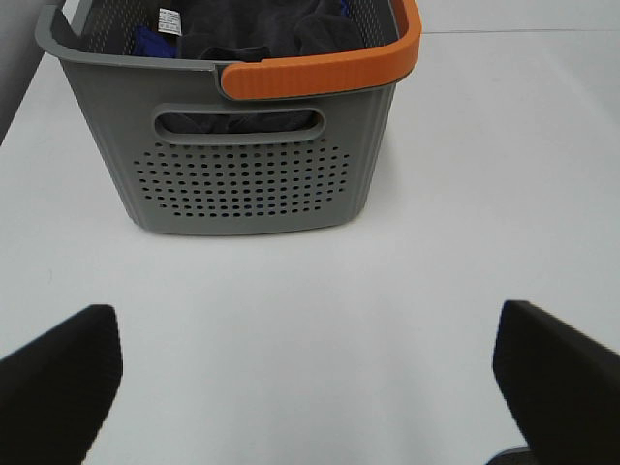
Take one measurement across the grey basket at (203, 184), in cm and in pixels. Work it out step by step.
Physical size: about 24.3 cm
Edge pixels: (73, 88), (368, 189)
Size in the image = sqrt((368 - 73)^2 + (189 - 88)^2) = 312 px
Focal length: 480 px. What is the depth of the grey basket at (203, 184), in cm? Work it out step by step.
Depth = focal length * physical size / size in the image = 480 * 24.3 / 312 = 37.4 cm
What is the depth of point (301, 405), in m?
0.348
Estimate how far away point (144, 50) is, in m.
0.522
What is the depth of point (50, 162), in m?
0.502
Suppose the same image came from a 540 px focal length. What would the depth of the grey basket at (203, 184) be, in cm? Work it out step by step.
Depth = focal length * physical size / size in the image = 540 * 24.3 / 312 = 42.1 cm
